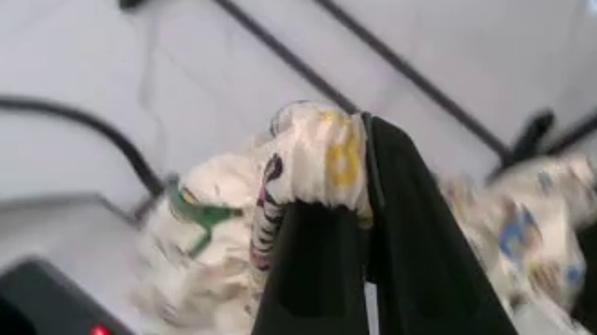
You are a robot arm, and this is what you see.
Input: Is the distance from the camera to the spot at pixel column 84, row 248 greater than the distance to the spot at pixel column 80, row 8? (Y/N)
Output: N
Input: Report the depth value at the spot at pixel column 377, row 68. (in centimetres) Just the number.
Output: 111.0
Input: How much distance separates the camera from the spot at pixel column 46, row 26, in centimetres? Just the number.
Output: 102.1
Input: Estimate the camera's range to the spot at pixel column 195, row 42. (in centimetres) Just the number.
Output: 106.4
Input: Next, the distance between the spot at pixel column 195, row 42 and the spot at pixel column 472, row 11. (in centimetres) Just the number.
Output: 56.8
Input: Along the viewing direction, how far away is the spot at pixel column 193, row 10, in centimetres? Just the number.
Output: 108.5
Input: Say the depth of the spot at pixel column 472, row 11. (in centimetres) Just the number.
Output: 119.6
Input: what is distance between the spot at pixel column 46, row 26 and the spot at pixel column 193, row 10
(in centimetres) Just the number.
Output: 25.9
